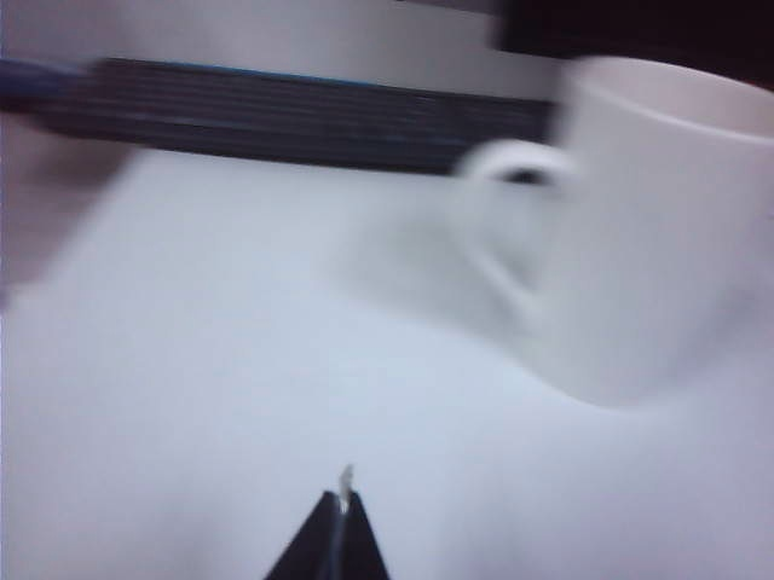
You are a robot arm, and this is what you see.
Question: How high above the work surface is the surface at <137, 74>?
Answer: 0.023m

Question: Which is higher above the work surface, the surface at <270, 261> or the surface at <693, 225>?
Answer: the surface at <693, 225>

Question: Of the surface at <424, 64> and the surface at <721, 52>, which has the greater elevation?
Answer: the surface at <721, 52>

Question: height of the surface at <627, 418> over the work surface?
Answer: 0.000m

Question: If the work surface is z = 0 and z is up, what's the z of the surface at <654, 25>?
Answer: 0.108m

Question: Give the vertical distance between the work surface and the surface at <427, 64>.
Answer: 0.019m

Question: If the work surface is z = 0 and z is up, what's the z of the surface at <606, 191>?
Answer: 0.093m

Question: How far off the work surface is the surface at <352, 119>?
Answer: 0.024m

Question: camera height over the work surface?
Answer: 0.169m

